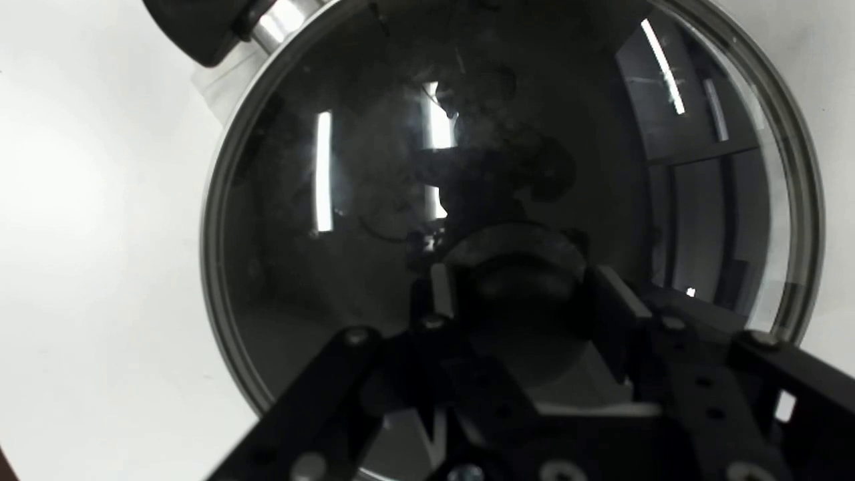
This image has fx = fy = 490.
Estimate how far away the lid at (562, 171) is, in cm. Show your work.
Real span: about 24.5 cm
Opposite edges: (204, 218), (808, 139)
Span in the image = sqrt((808 - 204)^2 + (218 - 139)^2) = 609 px
Distance from the camera = focal length * real span / span in the image = 490 * 24.5 / 609 = 19.7 cm
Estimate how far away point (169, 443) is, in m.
0.374
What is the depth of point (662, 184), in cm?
20.2
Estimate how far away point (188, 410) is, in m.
0.365
